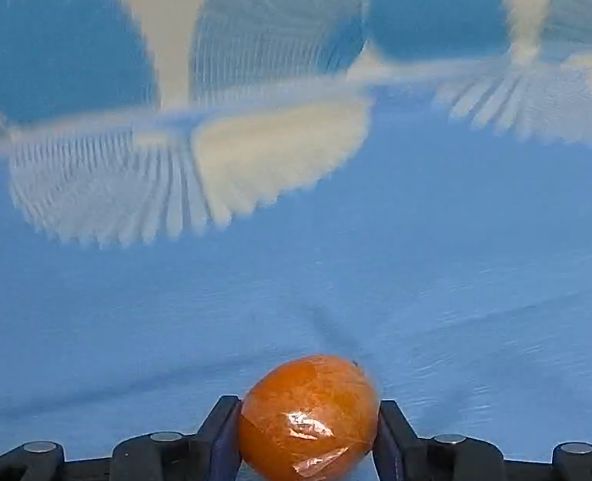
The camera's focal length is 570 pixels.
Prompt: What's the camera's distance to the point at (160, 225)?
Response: 12.6 in.

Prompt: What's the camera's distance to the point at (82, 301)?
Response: 10.8 in.

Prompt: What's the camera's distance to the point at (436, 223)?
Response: 11.1 in.

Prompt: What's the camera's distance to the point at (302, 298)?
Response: 9.9 in.

